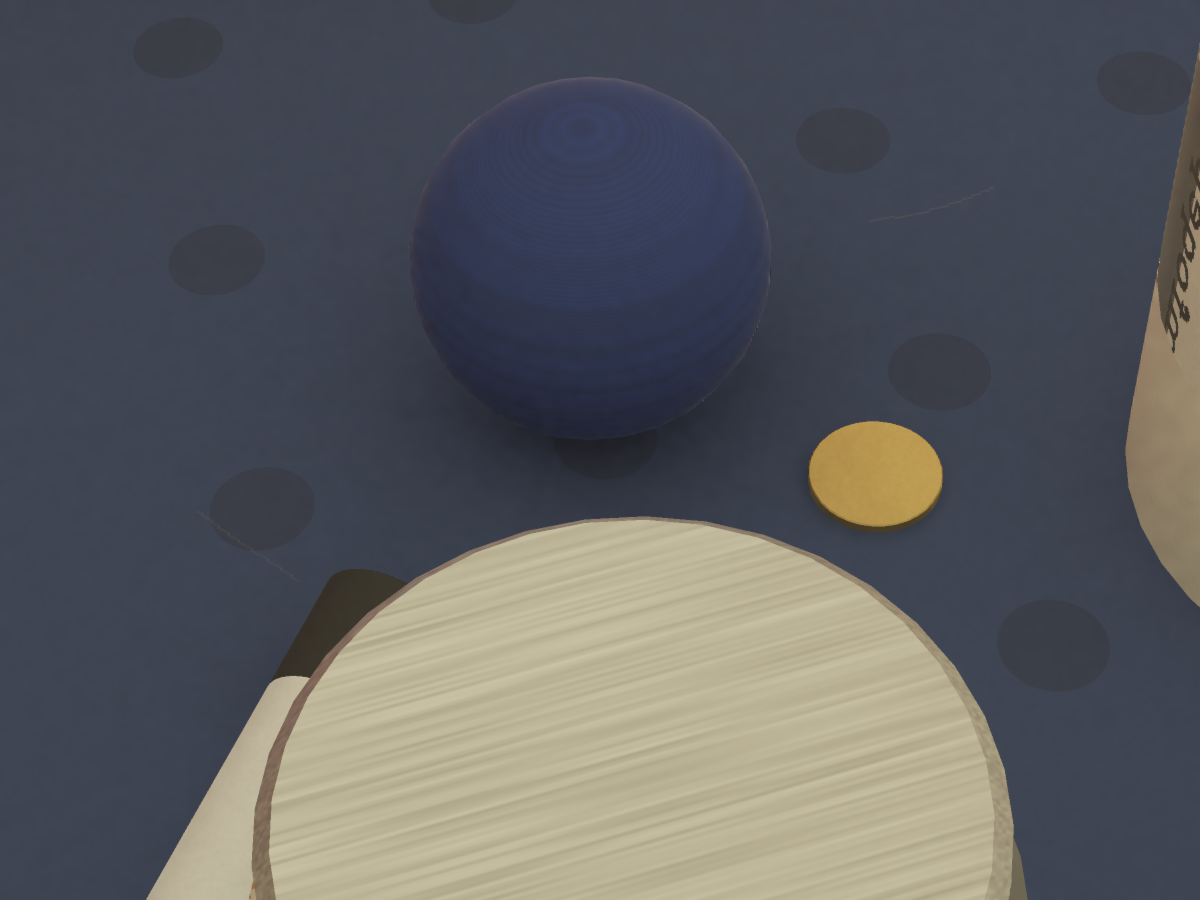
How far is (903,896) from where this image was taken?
0.24 m

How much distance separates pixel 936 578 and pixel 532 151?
0.09 m

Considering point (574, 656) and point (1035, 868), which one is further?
point (1035, 868)

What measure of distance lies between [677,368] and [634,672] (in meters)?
0.13

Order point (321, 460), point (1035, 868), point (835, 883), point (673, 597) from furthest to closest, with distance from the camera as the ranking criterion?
1. point (321, 460)
2. point (1035, 868)
3. point (673, 597)
4. point (835, 883)

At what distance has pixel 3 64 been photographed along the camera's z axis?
0.48m

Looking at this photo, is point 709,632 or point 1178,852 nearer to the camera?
point 709,632

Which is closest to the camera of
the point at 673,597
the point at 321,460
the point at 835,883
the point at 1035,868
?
the point at 835,883

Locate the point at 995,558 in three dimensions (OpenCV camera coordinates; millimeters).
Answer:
(61, 17, 396)

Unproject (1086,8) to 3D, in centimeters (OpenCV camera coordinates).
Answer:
(9.1, -8.2, 47.5)

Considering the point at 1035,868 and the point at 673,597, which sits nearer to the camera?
the point at 673,597

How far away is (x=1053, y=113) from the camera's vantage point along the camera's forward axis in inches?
18.02

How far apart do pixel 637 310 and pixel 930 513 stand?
0.06m

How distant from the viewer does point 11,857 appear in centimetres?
36.9

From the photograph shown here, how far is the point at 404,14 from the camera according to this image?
48.2 centimetres

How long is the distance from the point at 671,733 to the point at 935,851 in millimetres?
29

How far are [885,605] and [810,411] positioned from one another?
154 millimetres

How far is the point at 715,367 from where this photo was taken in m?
0.39

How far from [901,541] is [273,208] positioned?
130mm

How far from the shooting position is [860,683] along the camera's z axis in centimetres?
25.7

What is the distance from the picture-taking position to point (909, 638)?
0.854ft

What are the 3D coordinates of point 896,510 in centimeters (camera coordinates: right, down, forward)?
(4.7, 0.9, 40.0)

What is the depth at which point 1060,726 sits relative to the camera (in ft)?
1.23
